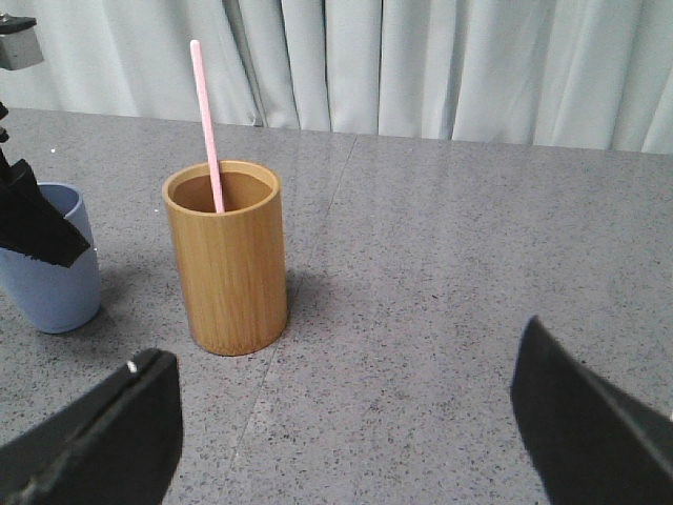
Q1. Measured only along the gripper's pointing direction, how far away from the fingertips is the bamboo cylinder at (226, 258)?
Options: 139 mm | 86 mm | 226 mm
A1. 226 mm

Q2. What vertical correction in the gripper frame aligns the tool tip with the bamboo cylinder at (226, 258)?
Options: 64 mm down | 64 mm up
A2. 64 mm down

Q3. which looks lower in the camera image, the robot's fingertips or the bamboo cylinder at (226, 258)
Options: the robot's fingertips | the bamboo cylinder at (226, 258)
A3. the robot's fingertips

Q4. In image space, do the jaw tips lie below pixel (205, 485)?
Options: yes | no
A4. no

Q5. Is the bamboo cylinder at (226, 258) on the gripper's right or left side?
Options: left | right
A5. left

